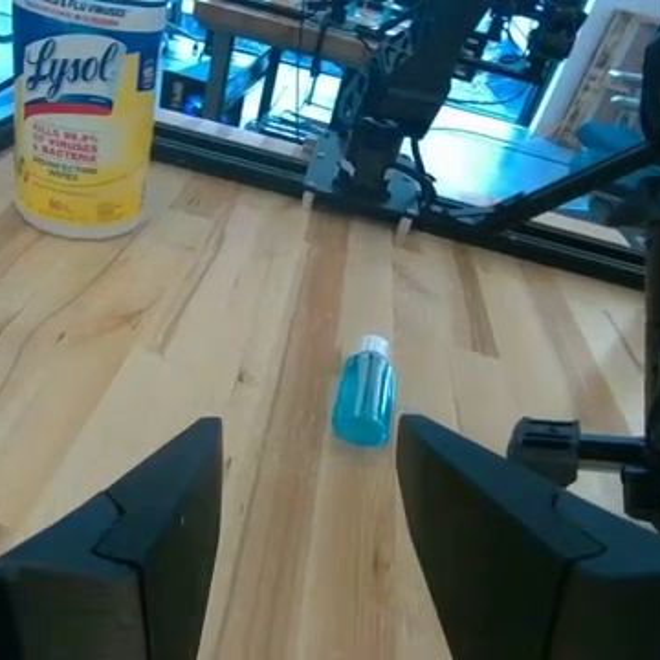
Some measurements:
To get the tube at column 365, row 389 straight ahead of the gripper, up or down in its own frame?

The gripper should go down.

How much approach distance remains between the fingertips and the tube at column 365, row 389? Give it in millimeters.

I'd say 241 mm.

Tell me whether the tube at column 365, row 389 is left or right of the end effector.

right

